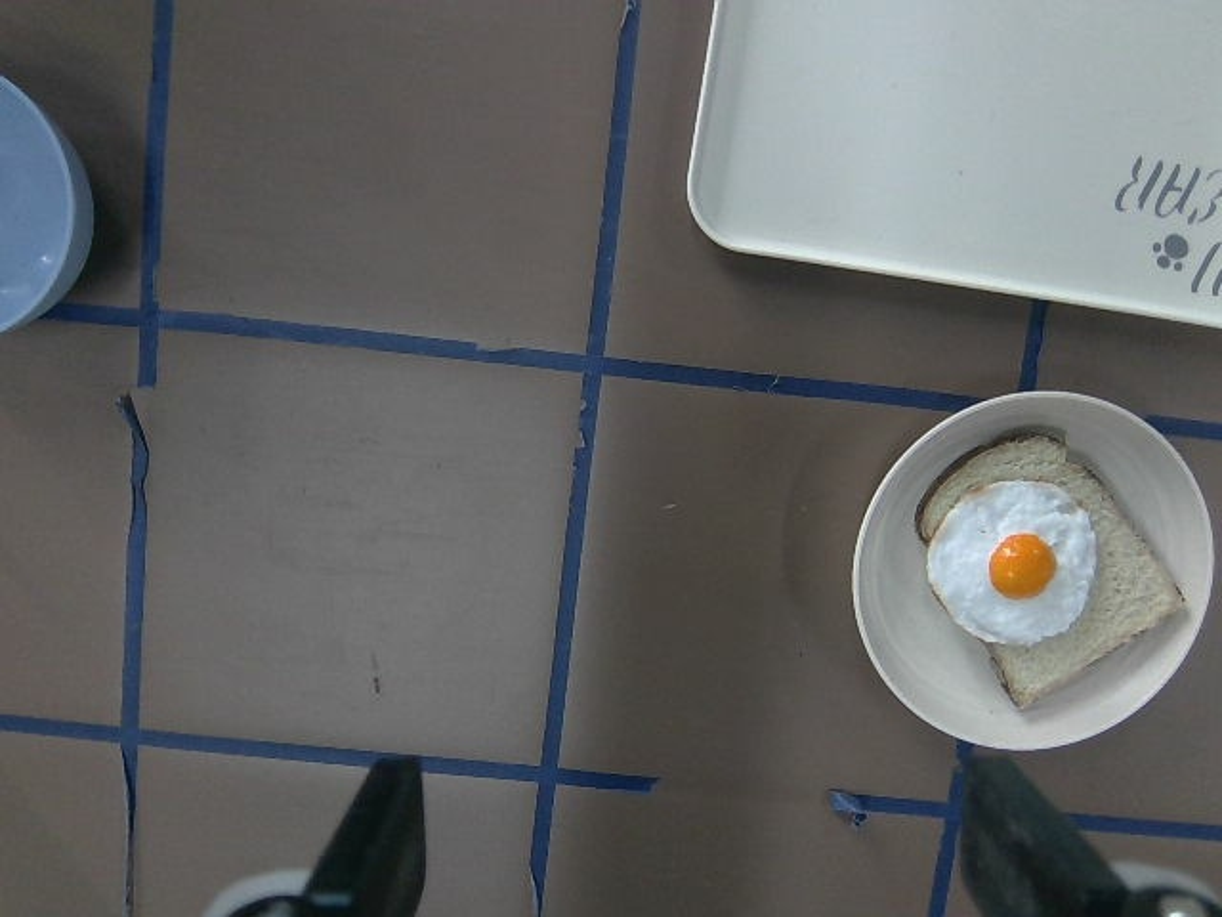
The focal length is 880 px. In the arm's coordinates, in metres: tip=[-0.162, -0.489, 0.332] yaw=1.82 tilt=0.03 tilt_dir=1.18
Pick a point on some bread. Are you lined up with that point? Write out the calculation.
Bread: pixel (1135, 597)
Spot straight below the gripper: (626, 491)
Offset right in the image ≈ 0.280 m
Offset up in the image ≈ -0.060 m
Image right, in the arm's axes = (cos(yaw), sin(yaw)) = (cos(1.82), sin(1.82)) = (-0.247, 0.969)
Image up, in the arm's axes = (-sin(yaw), cos(yaw)) = (-0.969, -0.247)
Move = offset right * image right + offset up * image up = 0.280 * (-0.247, 0.969) + (-0.060) * (-0.969, -0.247) = (-0.011, 0.286) m
Goal = tip + move = (-0.162, -0.489) + (-0.011, 0.286) = (-0.173, -0.203) m
Length of the move = sqrt((-0.011)^2 + 0.286^2) = 0.286 m
Lined up (within 0.02 m)? 0.286 >= 0.02, so no
